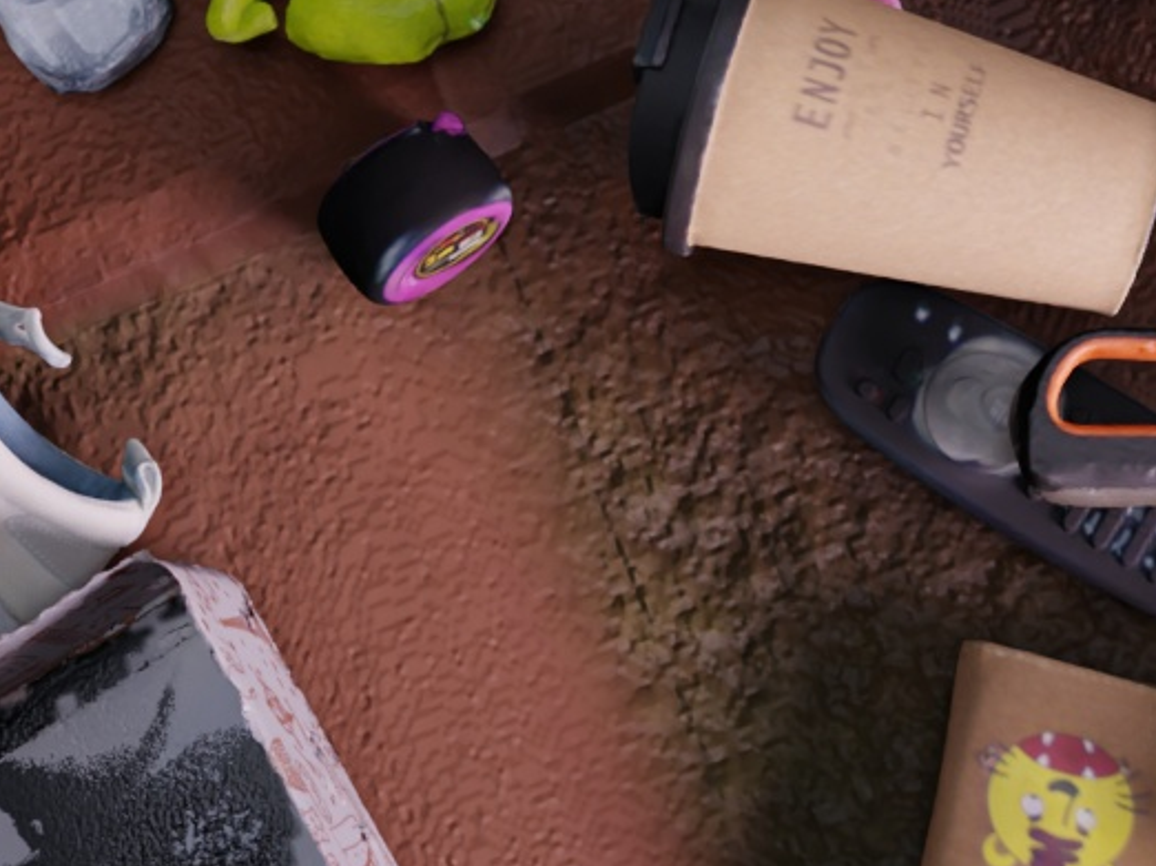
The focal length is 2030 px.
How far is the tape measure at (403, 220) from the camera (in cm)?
61.6
